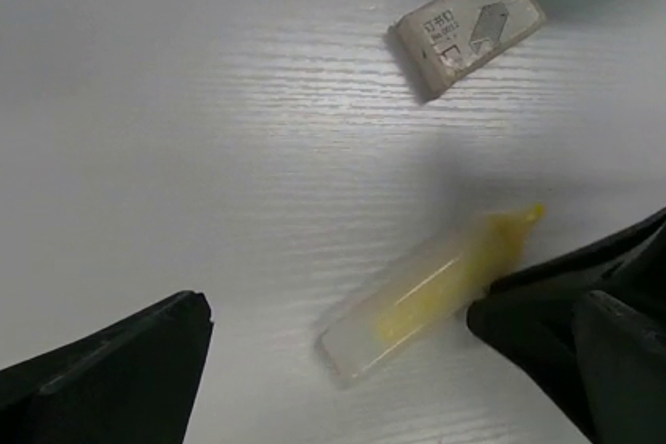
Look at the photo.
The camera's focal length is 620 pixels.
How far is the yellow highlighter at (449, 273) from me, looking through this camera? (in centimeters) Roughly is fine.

I'd say 24 cm.

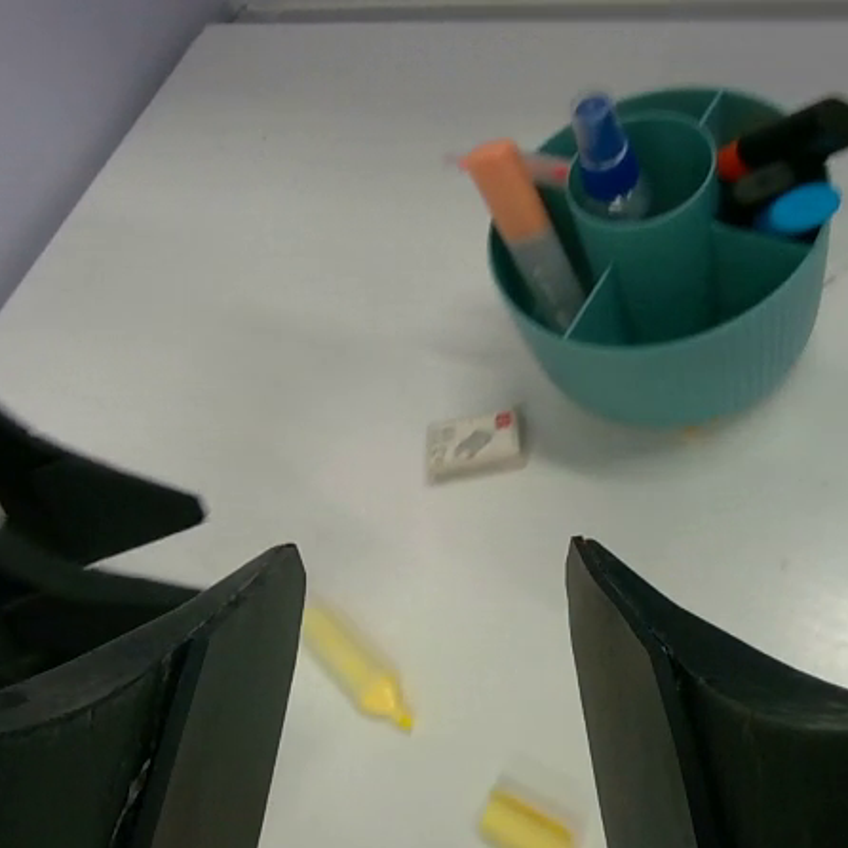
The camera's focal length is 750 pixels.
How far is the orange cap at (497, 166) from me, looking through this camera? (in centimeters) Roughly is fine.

I'd say 32 cm.

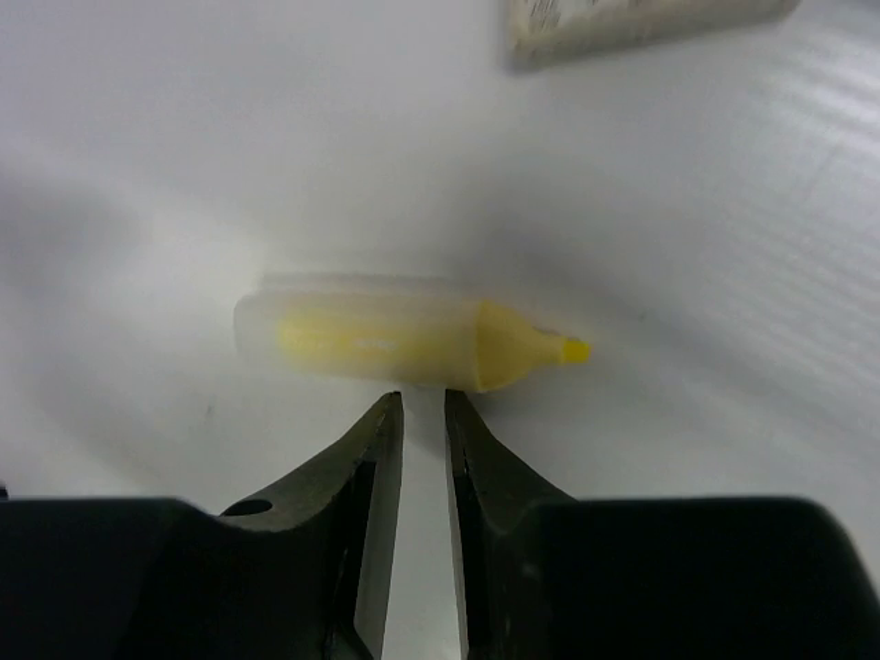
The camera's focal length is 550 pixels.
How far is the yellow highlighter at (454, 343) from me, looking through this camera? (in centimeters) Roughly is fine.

I'd say 14 cm.

